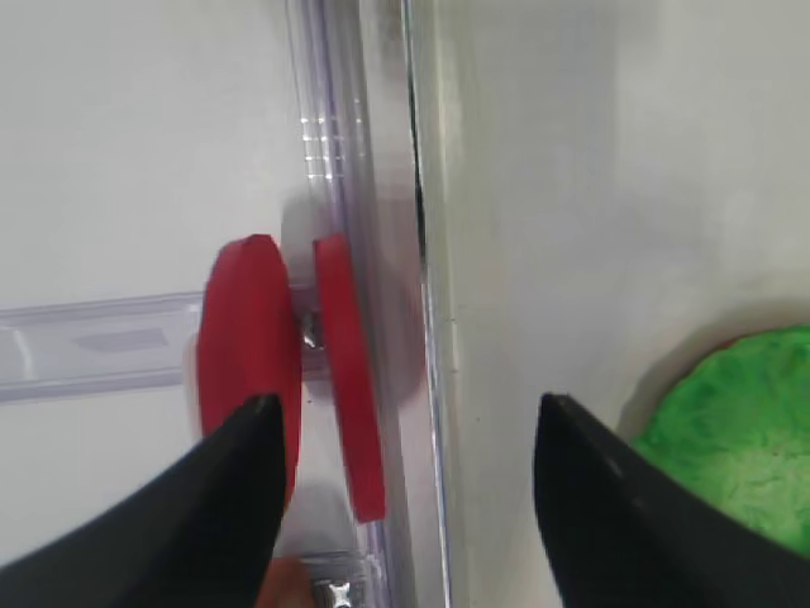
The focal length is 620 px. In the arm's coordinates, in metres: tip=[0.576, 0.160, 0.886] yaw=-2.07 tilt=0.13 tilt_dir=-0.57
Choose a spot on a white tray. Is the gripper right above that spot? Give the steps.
White tray: pixel (532, 190)
Where the gripper would land: (404, 286)
Gap right in the image: about 0.043 m
Gap up in the image: about 0.034 m
Image right, in the arm's axes = (cos(yaw), sin(yaw)) = (cos(-2.07), sin(-2.07)) = (-0.479, -0.878)
Image up, in the arm's axes = (-sin(yaw), cos(yaw)) = (0.878, -0.479)
Move = gap right * image right + gap up * image up = 0.043 * (-0.479, -0.878) + 0.034 * (0.878, -0.479) = (0.009, -0.054) m
Goal = tip + move = (0.576, 0.160) + (0.009, -0.054) = (0.585, 0.106) m
Length of the move = sqrt(0.009^2 + (-0.054)^2) = 0.055 m
Lined up (within 0.02 m)? 0.055 >= 0.02, so no
